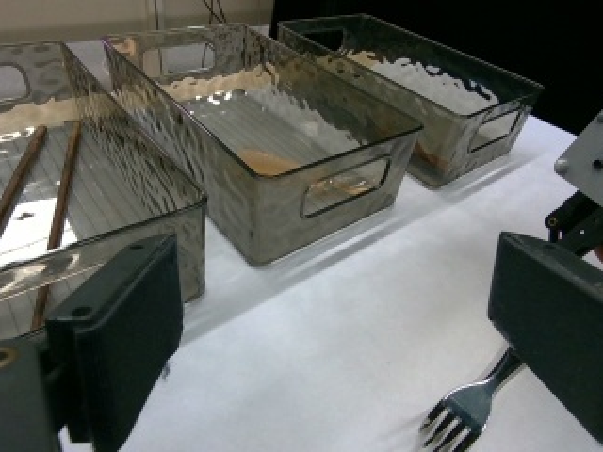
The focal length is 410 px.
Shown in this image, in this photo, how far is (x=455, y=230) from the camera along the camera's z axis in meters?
0.344

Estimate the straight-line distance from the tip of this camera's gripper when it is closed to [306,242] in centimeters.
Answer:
18.8

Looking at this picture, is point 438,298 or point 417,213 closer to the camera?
point 438,298

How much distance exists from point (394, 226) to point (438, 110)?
0.108 m

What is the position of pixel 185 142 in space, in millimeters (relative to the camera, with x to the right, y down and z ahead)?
(-85, -61, 301)

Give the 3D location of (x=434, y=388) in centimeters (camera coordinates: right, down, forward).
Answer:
(7.6, 9.3, 23.1)

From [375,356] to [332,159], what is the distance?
0.124 m

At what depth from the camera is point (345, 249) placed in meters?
0.311

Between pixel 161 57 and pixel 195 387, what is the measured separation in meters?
0.338

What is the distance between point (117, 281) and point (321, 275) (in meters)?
0.221

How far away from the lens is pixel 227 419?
0.206 metres

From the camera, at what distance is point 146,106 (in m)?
0.342

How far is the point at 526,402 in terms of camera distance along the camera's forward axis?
23.1cm

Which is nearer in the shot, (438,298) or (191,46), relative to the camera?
(438,298)

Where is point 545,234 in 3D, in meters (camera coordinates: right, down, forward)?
(0.214, 0.007, 0.354)

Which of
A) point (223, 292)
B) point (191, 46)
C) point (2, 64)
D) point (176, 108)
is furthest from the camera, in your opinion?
point (191, 46)

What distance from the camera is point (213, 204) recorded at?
30.0 centimetres

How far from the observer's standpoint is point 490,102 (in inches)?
18.08

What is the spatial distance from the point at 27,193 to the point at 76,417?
0.306 m

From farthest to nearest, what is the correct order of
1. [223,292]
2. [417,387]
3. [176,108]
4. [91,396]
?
1. [176,108]
2. [223,292]
3. [417,387]
4. [91,396]

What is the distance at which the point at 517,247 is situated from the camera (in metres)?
0.085

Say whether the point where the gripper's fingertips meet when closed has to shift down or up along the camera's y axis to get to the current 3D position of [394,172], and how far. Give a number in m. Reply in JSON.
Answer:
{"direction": "up", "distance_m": 0.050}

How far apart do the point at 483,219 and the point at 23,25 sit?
0.954m

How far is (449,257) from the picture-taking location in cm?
31.7

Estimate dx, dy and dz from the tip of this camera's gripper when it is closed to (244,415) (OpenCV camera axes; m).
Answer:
(-0.040, 0.089, 0.095)

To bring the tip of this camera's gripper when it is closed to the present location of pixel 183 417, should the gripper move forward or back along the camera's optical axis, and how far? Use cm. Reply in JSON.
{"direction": "forward", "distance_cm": 9.1}

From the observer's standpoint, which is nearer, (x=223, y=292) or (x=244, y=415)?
(x=244, y=415)
